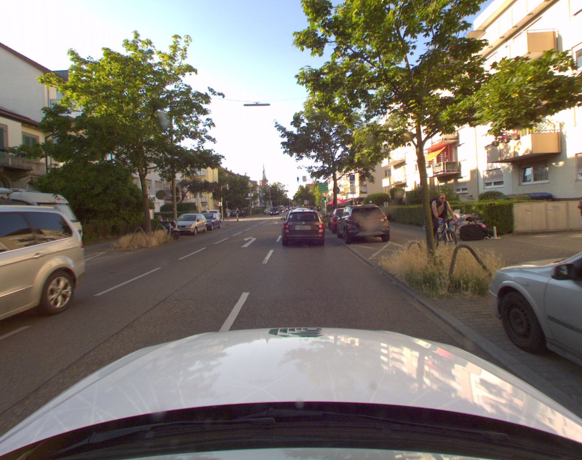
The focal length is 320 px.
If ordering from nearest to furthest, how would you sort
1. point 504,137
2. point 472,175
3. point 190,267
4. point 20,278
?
point 20,278 < point 190,267 < point 504,137 < point 472,175

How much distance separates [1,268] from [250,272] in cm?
446

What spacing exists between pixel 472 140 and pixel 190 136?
2186 cm

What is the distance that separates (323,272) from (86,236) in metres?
4.87

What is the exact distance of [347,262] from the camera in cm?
890

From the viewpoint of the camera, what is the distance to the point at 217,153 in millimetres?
19126

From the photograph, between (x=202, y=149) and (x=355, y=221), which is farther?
(x=202, y=149)

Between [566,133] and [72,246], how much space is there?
2210 centimetres

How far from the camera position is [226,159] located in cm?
2098

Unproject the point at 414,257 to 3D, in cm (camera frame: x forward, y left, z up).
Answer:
(677, -254, -55)

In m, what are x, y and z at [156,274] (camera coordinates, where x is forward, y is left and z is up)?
(8.09, 3.33, -1.06)

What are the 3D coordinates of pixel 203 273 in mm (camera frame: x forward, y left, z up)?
(7711, 2060, -986)

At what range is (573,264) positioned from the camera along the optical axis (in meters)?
2.74

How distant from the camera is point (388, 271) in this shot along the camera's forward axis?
24.6 ft

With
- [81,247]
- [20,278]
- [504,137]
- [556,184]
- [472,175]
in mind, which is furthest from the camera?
[472,175]

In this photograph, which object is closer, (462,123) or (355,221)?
(462,123)

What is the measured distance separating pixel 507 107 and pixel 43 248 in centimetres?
755

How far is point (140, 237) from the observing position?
16.3 metres

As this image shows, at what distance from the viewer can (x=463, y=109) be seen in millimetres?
5623

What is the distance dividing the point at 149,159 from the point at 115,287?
12011 mm

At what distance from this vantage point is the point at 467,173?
26.9 m

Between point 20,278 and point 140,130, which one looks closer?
point 20,278

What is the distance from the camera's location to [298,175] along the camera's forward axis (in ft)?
161
